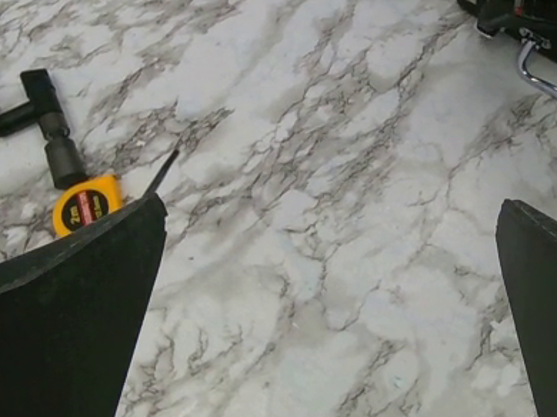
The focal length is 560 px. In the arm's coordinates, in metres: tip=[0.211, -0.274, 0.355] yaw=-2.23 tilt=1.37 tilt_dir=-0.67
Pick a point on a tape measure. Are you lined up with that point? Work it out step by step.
Tape measure: at (86, 206)
Spot straight below the gripper: (327, 366)
Gap right in the picture ~ -0.210 m
Gap up in the picture ~ 0.126 m
Picture right, in the arm's axes = (cos(yaw), sin(yaw)) = (cos(-2.23), sin(-2.23)) = (-0.612, -0.790)
Picture up, in the arm's axes = (-sin(yaw), cos(yaw)) = (0.790, -0.612)
Move = gap right * picture right + gap up * picture up = -0.210 * (-0.612, -0.790) + 0.126 * (0.790, -0.612) = (0.228, 0.089) m
Target = tip + move = (0.211, -0.274) + (0.228, 0.089) = (0.439, -0.185) m
Distance to move = sqrt(0.228**2 + 0.089**2) = 0.245 m
Lined up (within 0.02 m)? 0.245 >= 0.02, so no
